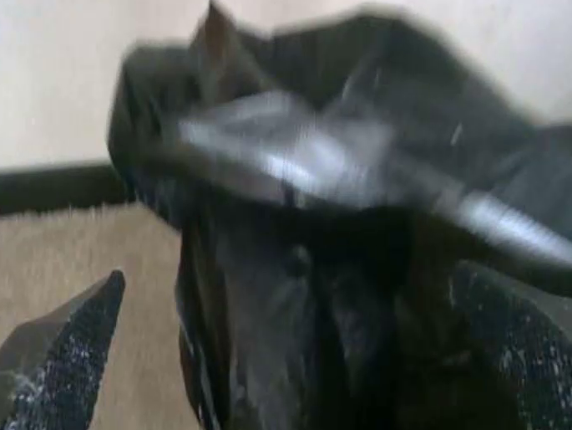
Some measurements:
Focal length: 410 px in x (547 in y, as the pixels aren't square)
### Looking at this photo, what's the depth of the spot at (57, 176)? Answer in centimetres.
~48.1 cm

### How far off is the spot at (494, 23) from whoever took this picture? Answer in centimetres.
~57.4 cm

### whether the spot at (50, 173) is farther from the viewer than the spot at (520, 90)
no

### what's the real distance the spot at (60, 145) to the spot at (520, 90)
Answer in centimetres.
~67.8 cm

